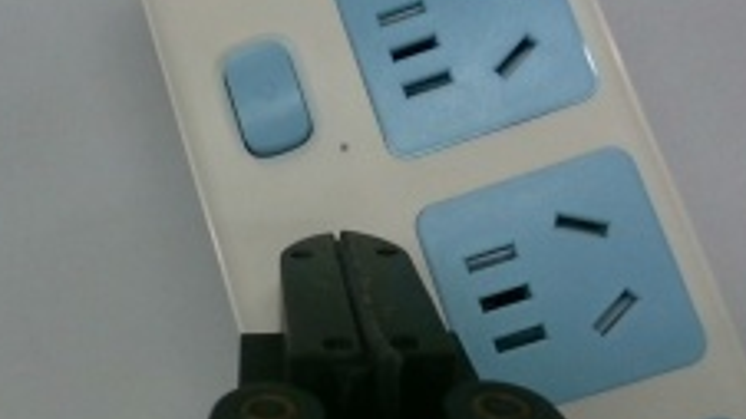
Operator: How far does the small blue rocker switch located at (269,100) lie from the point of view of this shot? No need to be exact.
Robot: 5 in
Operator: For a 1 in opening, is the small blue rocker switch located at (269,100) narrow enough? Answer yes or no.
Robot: yes
